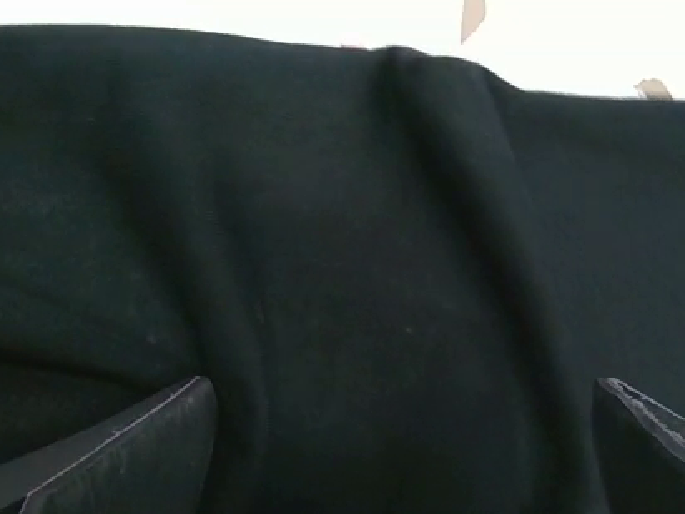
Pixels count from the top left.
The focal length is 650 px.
**Question:** Compute the distance along the gripper's forward axis from the finger tips to the long black cloth t-shirt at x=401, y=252.
(A) 4.2 centimeters (B) 8.2 centimeters (C) 2.2 centimeters
**Answer:** A

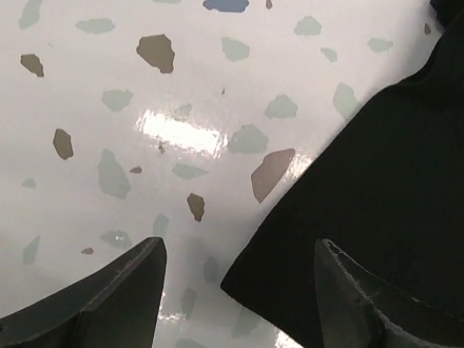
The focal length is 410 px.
**Question:** Compute the distance along the gripper's forward axis from the finger tips to the long black cloth t-shirt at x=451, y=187.
(A) 3.8 centimeters (B) 1.9 centimeters
**Answer:** A

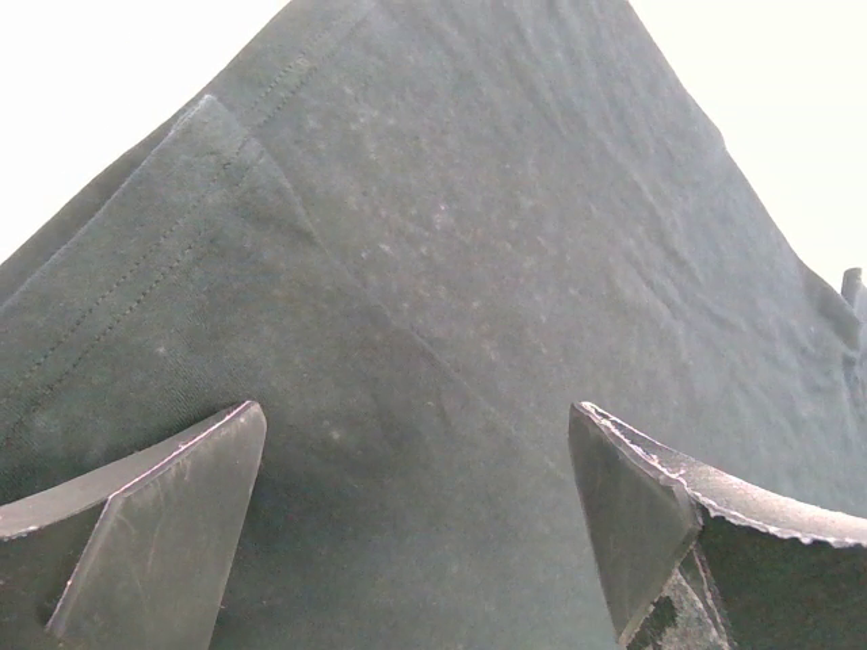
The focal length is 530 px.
**Question:** Compute the distance along the gripper's forward axis from the finger tips to the long black cloth t-shirt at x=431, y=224.
(A) 6.8 centimeters (B) 58.7 centimeters (C) 13.9 centimeters (D) 28.6 centimeters
**Answer:** A

